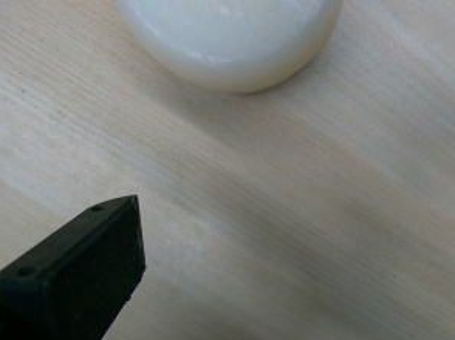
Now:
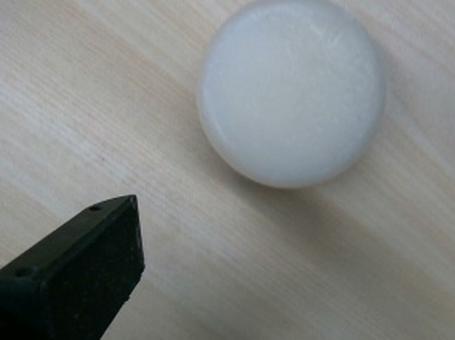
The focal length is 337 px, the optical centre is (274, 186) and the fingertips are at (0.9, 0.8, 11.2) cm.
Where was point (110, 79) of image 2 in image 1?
out of view
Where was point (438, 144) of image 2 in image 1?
[423, 37]
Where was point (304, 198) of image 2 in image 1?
[267, 117]
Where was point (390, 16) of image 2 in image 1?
out of view
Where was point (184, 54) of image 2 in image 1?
out of view
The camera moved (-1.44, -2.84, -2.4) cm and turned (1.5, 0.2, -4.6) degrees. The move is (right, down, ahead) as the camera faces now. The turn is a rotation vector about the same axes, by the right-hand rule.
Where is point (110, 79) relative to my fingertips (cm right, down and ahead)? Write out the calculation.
Match in image 1: out of view, so can't triangulate
Depth ≈ 14.4 cm
Right of the camera = (x - centre x) × depth / focal length = (110 - 274) × 14.4 / 337 = -7.0 cm
Down from the camera = (y - centre y) × depth / focal length = (79 - 186) × 14.4 / 337 = -4.6 cm
From the fingertips = (right, down, depth) - fingertips = (-7.0, -4.6, 14.4) - (0.9, 0.8, 11.2) = (-7.9, -5.4, 3.2) cm
Would the fingertips close on that exact spot? no
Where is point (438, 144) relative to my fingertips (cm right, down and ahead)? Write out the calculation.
Match in image 1: (423, 37)
Lens distortion: small
With the camera's turn undone = (423, 37) rotated by (-1.5, -0.2, 4.6) degrees = (431, 60)
Disparity in y = 60 - 144 = -84 px
Pixels from centre = 60 - 186 = -126 px
Depth = (focal length × move down - pixels from centre × move ahead) / disparity = (337 × (-2.84) - (-126) × (-2.4)) / (-84) = (-957.08 - 302.4) / (-84) = -1259.48 / (-84) = 15.0 cm
Right of the camera = (x - centre x) × depth / focal length = (438 - 274) × 15.0 / 337 = 7.3 cm
Down from the camera = (y - centre y) × depth / focal length = (144 - 186) × 15.0 / 337 = -1.9 cm
From the fingertips = (right, down, depth) - fingertips = (7.3, -1.9, 15.0) - (0.9, 0.8, 11.2) = (6.4, -2.7, 3.8) cm
Would the fingertips close on that exact spot? no
